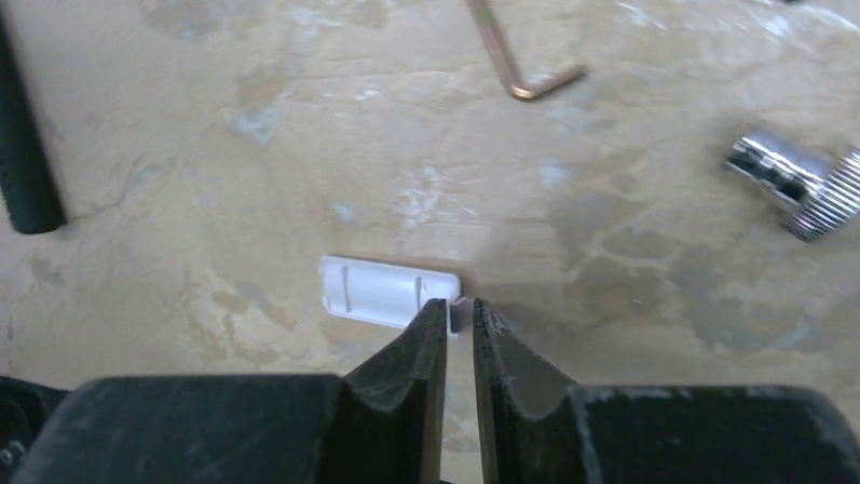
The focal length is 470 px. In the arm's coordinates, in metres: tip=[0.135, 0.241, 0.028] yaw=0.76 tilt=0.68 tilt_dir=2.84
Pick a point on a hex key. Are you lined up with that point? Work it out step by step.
Hex key: at (522, 92)
Spot straight below the gripper: (474, 300)
Error right in the image ≈ 0.015 m
Error up in the image ≈ 0.067 m
Image right, in the arm's axes = (cos(yaw), sin(yaw)) = (cos(0.76), sin(0.76)) = (0.725, 0.689)
Image up, in the arm's axes = (-sin(yaw), cos(yaw)) = (-0.689, 0.725)
Move = error right * image right + error up * image up = 0.015 * (0.725, 0.689) + 0.067 * (-0.689, 0.725) = (-0.035, 0.059) m
New position = tip + move = (0.135, 0.241) + (-0.035, 0.059) = (0.100, 0.300) m
Distance to move = sqrt((-0.035)^2 + 0.059^2) = 0.069 m
Lined up (within 0.02 m)? 0.069 >= 0.02, so no
